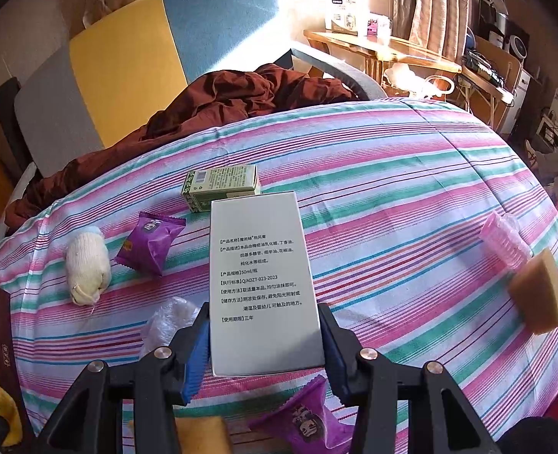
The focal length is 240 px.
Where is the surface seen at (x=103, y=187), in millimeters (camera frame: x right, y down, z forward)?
(-262, -66, 280)

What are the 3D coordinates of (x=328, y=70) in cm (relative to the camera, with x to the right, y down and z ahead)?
(13.9, -42.4, 52.5)

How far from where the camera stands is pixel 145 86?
0.60 m

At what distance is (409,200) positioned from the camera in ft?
0.73

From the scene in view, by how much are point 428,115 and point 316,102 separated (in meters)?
0.23

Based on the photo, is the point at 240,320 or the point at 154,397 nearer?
the point at 154,397

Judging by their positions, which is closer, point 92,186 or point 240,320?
point 240,320

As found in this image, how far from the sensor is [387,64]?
65.7cm

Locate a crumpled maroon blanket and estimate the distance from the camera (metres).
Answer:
(231,92), 0.446 metres

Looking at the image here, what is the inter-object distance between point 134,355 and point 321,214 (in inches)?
8.37

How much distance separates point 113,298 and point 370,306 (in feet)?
0.77

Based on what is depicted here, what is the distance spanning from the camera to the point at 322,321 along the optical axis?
0.328 feet

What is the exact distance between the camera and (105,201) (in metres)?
0.26

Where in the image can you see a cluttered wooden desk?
[377,50]

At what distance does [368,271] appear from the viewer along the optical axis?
0.597 feet

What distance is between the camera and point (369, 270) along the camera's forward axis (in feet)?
0.60

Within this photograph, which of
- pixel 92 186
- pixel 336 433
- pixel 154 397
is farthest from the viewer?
pixel 92 186

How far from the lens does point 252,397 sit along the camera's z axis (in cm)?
13.2

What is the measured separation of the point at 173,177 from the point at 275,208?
195mm
